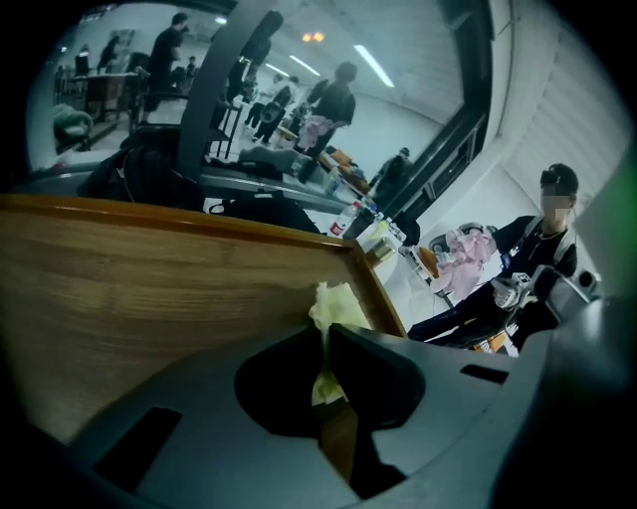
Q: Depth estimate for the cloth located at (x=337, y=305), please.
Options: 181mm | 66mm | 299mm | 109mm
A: 109mm
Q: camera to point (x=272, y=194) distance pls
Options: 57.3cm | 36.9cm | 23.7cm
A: 57.3cm
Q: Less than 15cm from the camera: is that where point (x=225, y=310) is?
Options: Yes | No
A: Yes
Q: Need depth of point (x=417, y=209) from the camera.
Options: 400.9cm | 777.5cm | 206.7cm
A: 206.7cm
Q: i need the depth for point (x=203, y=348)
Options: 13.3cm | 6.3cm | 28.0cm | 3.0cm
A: 6.3cm
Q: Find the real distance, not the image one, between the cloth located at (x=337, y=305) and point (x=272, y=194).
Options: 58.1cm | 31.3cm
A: 58.1cm
